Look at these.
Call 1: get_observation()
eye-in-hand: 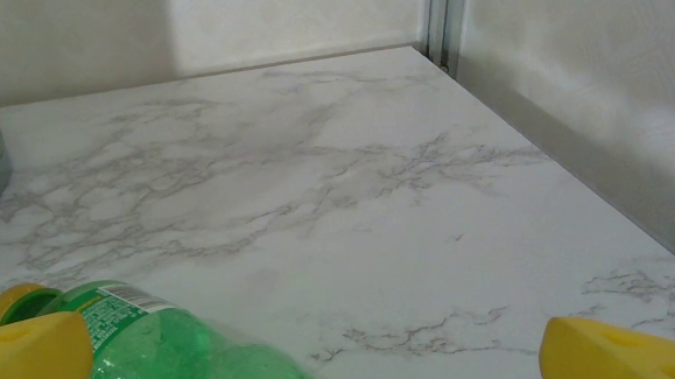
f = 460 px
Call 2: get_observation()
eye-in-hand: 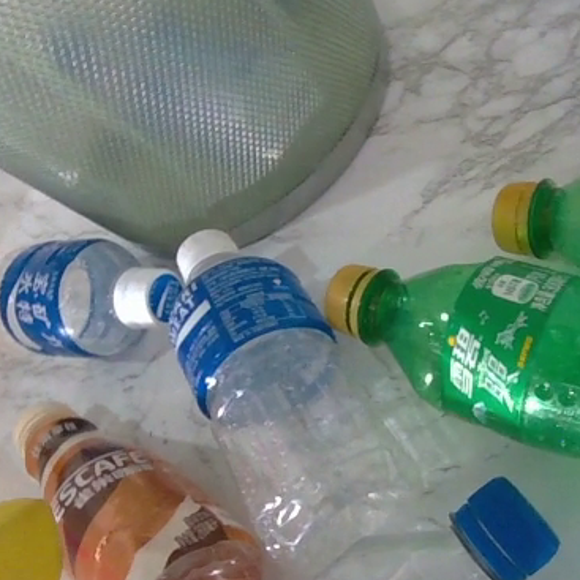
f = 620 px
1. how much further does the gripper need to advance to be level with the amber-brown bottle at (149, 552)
Approximately 8.7 cm.
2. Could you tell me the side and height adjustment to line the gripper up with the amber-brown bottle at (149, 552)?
Left 7.5 cm, down 9.8 cm.
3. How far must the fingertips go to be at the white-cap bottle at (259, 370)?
Approximately 14.5 cm.
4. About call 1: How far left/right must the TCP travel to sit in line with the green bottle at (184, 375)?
Left 4.2 cm.
